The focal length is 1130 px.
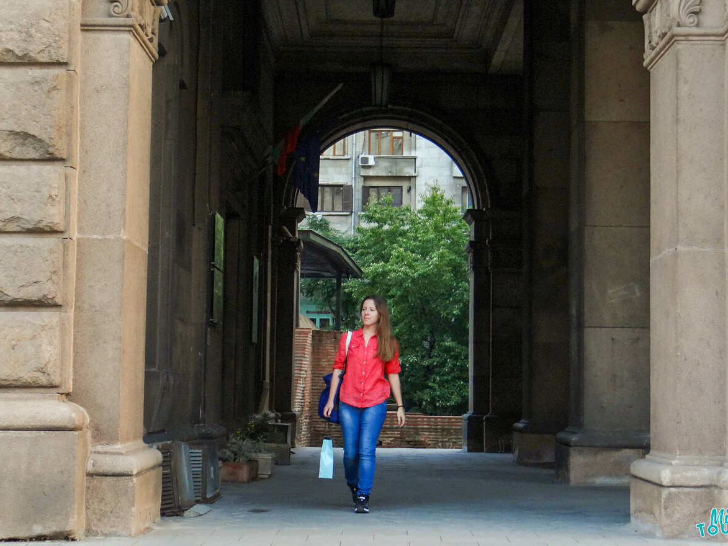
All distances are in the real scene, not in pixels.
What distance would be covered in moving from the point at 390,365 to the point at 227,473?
3263 mm

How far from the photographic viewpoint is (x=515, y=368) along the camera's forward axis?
2052 centimetres

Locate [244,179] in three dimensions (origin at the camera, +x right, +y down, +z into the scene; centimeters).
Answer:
(-180, -142, 1705)

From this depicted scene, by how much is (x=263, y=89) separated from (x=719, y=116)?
1309 cm

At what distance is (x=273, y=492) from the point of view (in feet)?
33.7

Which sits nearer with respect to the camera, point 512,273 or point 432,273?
point 512,273

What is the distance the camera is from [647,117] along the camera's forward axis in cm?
1105

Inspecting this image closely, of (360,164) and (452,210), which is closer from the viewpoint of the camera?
(452,210)

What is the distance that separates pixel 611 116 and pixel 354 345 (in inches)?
163

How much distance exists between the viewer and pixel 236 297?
53.3 feet

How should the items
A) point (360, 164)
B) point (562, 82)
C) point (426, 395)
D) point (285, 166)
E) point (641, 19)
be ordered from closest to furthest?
point (641, 19)
point (562, 82)
point (285, 166)
point (426, 395)
point (360, 164)

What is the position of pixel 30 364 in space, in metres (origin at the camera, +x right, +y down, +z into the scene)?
(-1.95, 0.53, 6.59)

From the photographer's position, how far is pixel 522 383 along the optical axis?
1620cm

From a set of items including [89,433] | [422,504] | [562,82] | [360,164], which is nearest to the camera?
[89,433]

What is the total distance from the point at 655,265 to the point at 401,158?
51.7 m

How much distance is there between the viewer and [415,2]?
62.5ft

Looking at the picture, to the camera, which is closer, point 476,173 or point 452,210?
point 476,173

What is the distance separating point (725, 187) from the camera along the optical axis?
691 cm

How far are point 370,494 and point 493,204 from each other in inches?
457

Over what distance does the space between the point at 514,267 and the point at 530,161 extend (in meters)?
5.19

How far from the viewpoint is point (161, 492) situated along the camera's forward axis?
7707 millimetres

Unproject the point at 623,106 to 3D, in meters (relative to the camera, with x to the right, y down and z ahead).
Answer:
(2.55, -1.64, 11.11)

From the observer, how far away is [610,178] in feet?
36.1
